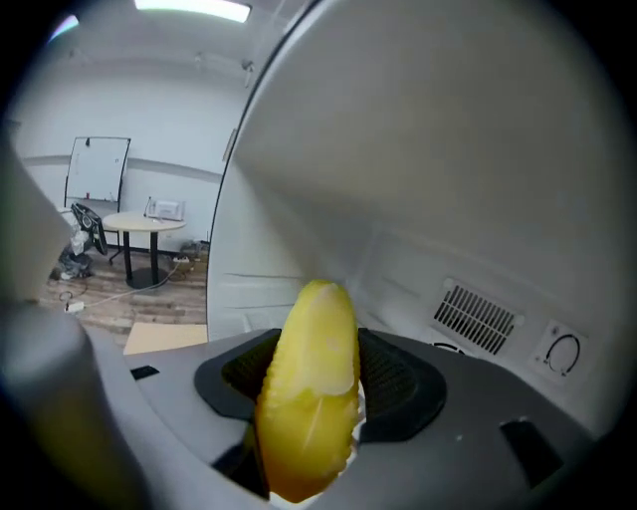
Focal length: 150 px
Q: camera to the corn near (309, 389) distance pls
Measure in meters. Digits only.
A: 0.062
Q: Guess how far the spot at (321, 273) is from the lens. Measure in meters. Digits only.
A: 0.181
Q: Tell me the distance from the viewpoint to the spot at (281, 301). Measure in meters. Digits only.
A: 0.166
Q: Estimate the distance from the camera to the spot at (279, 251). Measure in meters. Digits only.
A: 0.142
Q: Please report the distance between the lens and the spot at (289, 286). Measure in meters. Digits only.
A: 0.164
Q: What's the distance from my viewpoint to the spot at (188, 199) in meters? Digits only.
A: 1.821
